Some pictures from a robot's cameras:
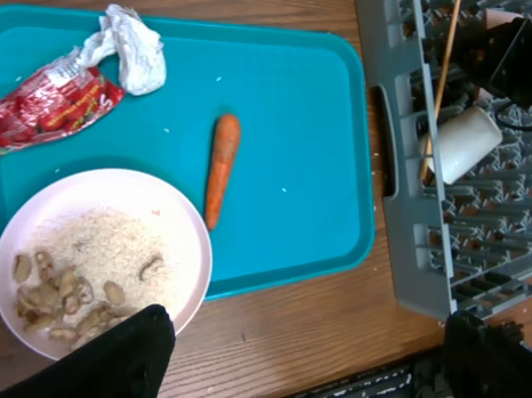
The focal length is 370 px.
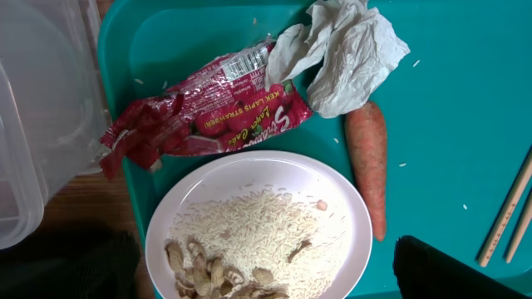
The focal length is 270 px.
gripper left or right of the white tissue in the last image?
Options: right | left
left
